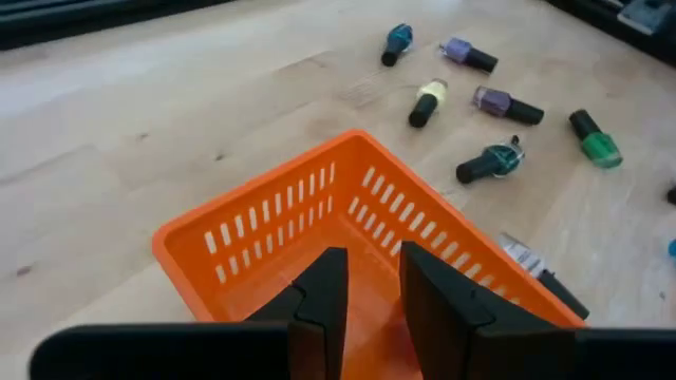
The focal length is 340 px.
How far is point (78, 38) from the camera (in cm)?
26.6
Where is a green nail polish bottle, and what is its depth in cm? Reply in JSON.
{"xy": [599, 148], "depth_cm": 29.6}
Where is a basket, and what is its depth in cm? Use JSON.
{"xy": [343, 198], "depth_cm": 20.2}
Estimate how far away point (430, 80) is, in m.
0.331
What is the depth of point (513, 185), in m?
0.264
